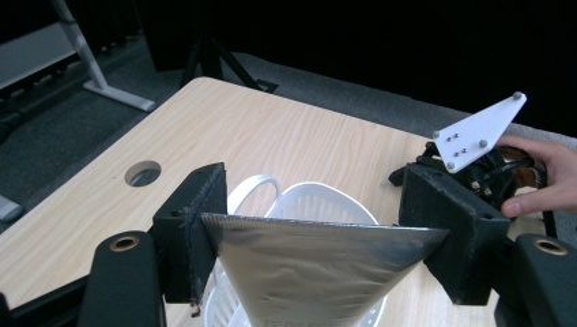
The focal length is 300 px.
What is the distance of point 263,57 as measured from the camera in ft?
5.161

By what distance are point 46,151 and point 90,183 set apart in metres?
1.297

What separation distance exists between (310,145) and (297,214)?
0.567 ft

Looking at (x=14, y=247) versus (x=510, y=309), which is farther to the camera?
(x=14, y=247)

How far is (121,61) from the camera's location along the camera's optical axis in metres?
1.904

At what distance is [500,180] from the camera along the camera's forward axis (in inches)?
11.18

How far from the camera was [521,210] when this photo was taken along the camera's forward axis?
28.6cm

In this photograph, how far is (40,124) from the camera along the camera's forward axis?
150.1 centimetres

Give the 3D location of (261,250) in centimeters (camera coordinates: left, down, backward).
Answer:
(0.6, 2.1, -7.2)

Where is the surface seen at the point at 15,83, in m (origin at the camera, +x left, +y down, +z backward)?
(1.524, -0.446, -1.638)

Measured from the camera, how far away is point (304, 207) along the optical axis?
0.300m

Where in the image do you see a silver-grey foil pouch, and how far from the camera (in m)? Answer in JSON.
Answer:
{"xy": [306, 271], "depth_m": 0.076}

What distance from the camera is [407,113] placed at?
141.7 cm

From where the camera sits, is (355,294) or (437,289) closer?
(355,294)

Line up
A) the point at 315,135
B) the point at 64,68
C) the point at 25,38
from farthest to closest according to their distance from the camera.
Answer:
the point at 64,68
the point at 25,38
the point at 315,135

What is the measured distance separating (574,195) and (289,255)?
0.341m

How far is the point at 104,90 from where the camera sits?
5.329 ft

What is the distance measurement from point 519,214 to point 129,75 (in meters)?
2.017
